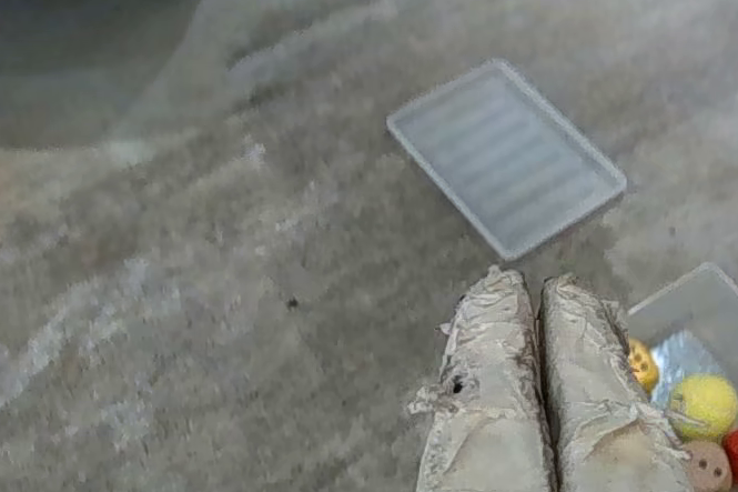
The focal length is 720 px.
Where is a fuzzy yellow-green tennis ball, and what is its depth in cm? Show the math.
Pixel: (704, 401)
Endpoints: (704, 375), (704, 438)
Span in the image = 438 - 375 = 63 px
Real span ~ 5.9 cm
Depth = focal length * real span / span in the image = 720 * 5.9 / 63 = 67.4 cm
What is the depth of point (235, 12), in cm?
104.2
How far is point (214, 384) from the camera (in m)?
0.774
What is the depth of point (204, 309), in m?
0.816
